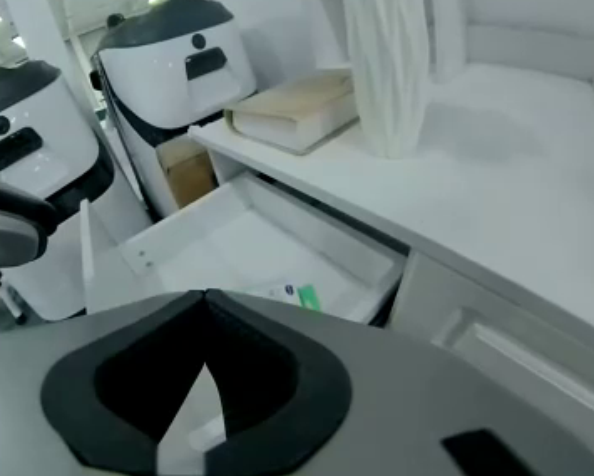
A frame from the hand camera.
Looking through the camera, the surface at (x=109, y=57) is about 53.1 centimetres away.
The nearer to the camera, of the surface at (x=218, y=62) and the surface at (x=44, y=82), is the surface at (x=44, y=82).
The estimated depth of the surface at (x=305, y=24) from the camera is 69.8 centimetres.
